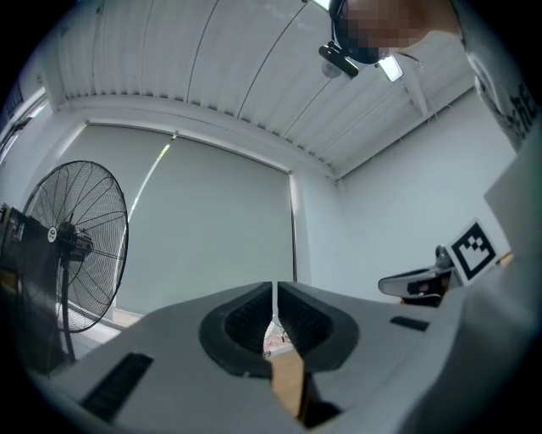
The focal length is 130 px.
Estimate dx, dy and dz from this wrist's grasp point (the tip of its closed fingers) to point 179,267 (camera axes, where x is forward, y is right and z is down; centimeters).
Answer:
(78.3, -79.0, 36.9)

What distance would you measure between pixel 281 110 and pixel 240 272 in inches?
80.24

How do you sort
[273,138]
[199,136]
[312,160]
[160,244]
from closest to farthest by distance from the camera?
[160,244], [199,136], [273,138], [312,160]

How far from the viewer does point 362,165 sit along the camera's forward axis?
6.665ft

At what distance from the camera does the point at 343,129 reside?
5.226ft

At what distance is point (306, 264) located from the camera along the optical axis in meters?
1.345

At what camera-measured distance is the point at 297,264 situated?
4.817 feet

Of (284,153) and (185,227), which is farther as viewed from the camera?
(284,153)

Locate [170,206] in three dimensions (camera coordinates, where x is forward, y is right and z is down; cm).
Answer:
(100.8, -96.2, -10.5)

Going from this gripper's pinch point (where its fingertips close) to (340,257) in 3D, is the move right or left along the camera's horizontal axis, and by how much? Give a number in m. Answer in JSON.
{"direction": "right", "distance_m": 0.949}

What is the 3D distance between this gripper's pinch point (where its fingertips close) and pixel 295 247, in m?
1.520

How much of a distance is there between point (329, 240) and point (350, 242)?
0.642 metres

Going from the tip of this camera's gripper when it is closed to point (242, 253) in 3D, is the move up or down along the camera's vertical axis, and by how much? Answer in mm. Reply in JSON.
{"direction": "down", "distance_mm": 313}

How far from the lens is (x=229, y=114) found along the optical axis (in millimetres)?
1422

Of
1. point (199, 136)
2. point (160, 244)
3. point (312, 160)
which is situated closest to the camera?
point (160, 244)

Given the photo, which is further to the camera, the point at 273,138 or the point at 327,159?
the point at 327,159

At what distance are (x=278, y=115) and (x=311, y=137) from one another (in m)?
0.640

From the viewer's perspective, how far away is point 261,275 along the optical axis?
1244 millimetres

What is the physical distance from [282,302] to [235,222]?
4.186ft

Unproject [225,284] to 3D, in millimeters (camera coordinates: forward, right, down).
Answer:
(1041, -428, 611)

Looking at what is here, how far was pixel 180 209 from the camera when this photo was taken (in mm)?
1053

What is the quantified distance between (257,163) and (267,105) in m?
0.814

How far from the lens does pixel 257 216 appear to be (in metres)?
1.470

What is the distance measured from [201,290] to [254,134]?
1.924 meters

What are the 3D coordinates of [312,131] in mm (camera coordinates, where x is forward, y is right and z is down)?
(1697, 609, -1325)

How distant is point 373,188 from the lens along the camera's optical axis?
70.42 inches
